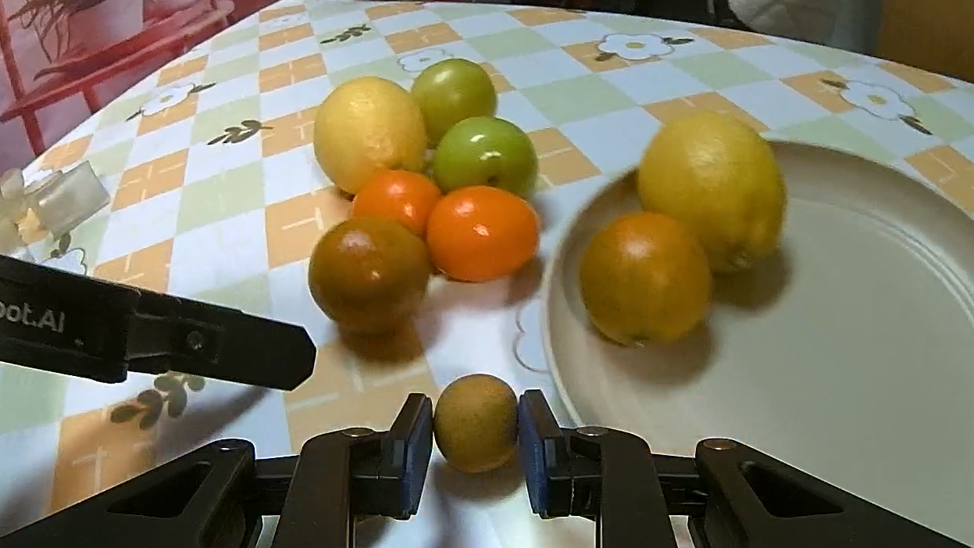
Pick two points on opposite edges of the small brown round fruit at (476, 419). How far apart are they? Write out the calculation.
Physical span ≈ 2.5 cm
Edge pixels: (476, 374), (476, 474)
Apparent span = 474 - 374 = 100 px
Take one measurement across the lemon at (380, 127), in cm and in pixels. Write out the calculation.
Physical span ≈ 5.5 cm
Edge pixels: (314, 150), (422, 113)
Apparent span = √((422 - 314)² + (150 - 113)²) = 114 px
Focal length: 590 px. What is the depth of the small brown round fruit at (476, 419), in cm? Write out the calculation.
Distance from the camera = focal length × physical span / apparent span = 590 × 2.5 / 100 = 14.8 cm
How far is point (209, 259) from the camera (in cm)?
27.0
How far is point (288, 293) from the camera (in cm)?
24.4
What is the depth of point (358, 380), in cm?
20.6
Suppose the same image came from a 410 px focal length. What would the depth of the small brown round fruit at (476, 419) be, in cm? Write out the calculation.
Distance from the camera = focal length × physical span / apparent span = 410 × 2.5 / 100 = 10.2 cm
